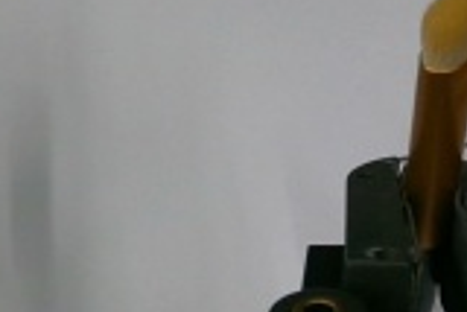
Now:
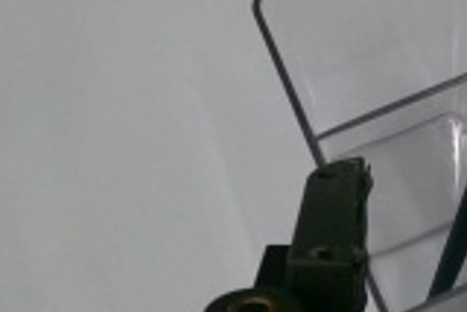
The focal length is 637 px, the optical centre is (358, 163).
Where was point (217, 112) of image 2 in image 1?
[294, 192]
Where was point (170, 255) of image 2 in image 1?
[244, 306]
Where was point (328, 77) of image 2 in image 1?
hidden
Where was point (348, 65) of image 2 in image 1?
hidden
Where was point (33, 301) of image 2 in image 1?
out of view
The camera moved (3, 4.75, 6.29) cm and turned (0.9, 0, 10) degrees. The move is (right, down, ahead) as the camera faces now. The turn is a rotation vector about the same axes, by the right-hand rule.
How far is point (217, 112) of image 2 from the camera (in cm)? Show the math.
Match in image 1: (294, 192)
Lens distortion: small
Without the rotation = (294, 192) rotated by (-0.9, 0, -10) degrees = (301, 213)
Shift in y = 213 - 112 = 101 px
Pixels from centre = 213 - 163 = 50 px
Depth = (focal length * move down - pixels from centre * move ahead) / shift = (637 * 4.75 - 50 * 6.29) / 101 = (3025.75 - 314.5) / 101 = 2711.25 / 101 = 26.8 cm
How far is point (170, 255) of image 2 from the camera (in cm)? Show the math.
Match in image 1: (244, 306)
Lens distortion: small
Without the rotation = (244, 306) rotated by (-0.9, 0, -10) degrees = (271, 334)
Shift in x = 271 - 170 = 101 px
Pixels from centre = 271 - 358 = -87 px
Depth = (focal length * move right - pixels from centre * move ahead) / shift = (637 * 3 - (-87) * 6.29) / 101 = (1911 - (-547.23)) / 101 = 2458.23 / 101 = 24.3 cm
